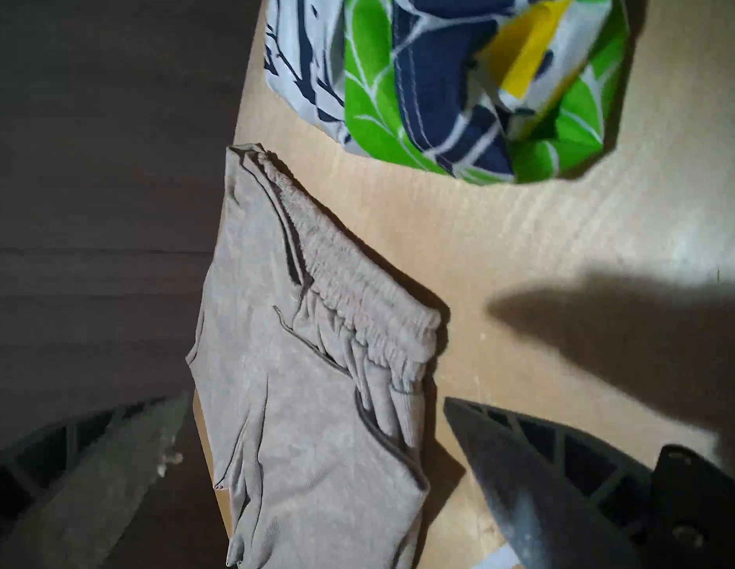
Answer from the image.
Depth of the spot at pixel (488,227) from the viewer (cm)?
18.4 cm
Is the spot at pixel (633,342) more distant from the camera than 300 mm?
no
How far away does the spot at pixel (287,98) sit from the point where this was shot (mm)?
276 mm
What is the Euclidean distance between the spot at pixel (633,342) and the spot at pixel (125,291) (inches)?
47.0 in
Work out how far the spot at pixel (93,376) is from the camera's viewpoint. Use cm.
111.6 cm
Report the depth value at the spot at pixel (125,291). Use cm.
102.2 cm
